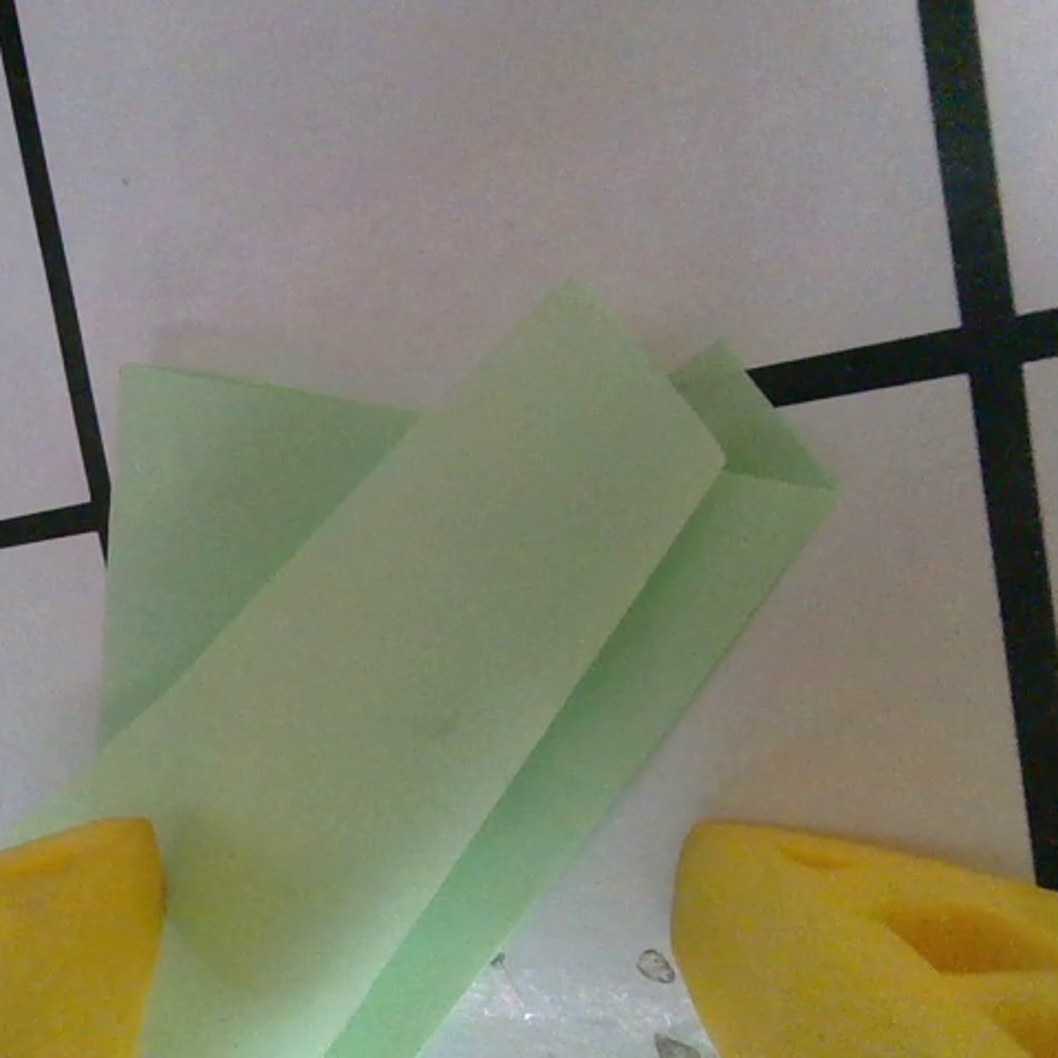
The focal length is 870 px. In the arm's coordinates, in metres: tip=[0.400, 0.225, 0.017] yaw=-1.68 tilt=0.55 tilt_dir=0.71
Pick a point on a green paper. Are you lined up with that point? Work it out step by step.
Green paper: at (336, 748)
Going straight down, the gripper lands at: (426, 859)
Offset right in the image ≈ -0.009 m
Offset up in the image ≈ 0.012 m
Image right, in the arm's axes = (cos(yaw), sin(yaw)) = (cos(-1.68), sin(-1.68)) = (-0.109, -0.994)
Image up, in the arm's axes = (-sin(yaw), cos(yaw)) = (0.994, -0.109)
Move = offset right · image right + offset up · image up = -0.009 · (-0.109, -0.994) + 0.012 · (0.994, -0.109) = (0.013, 0.008) m
Target = tip + move = (0.400, 0.225) + (0.013, 0.008) = (0.413, 0.233) m
Length of the move = √(0.013² + 0.008²) = 0.015 m
Lined up (within 0.02 m)? 0.015 < 0.02, so yes
